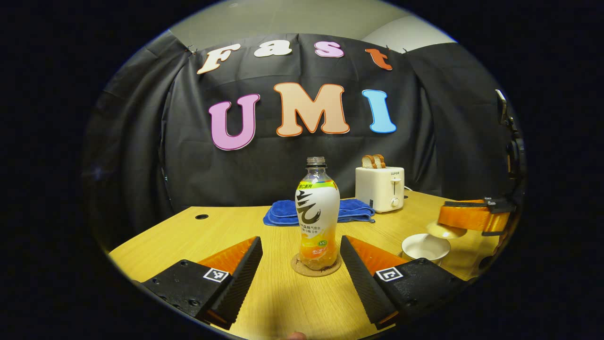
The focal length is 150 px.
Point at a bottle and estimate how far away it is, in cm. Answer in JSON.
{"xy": [317, 192], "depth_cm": 17.6}
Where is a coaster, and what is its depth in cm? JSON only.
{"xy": [300, 268], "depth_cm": 20.0}
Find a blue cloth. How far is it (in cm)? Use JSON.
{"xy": [355, 210], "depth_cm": 41.2}
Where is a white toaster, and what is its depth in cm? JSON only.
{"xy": [378, 182], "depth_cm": 41.3}
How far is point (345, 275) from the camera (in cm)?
17.2
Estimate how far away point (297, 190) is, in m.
0.19
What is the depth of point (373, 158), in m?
0.49
